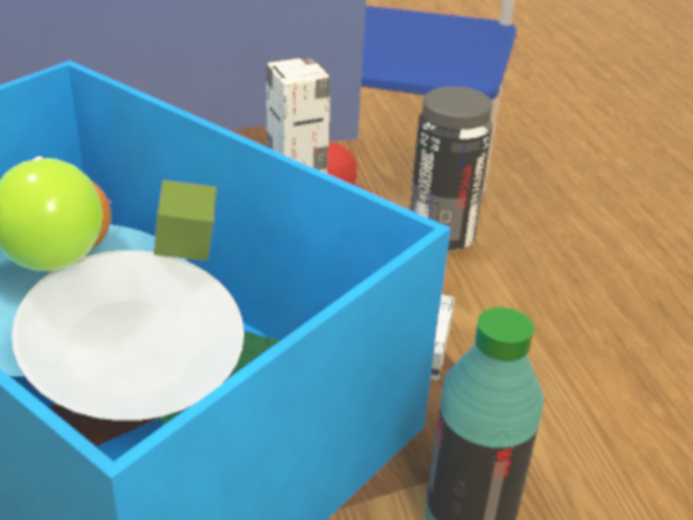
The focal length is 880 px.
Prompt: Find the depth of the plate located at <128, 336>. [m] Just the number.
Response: 0.578

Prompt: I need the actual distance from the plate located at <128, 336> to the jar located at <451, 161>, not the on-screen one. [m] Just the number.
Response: 0.324

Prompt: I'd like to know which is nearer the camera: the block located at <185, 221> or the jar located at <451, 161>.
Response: block

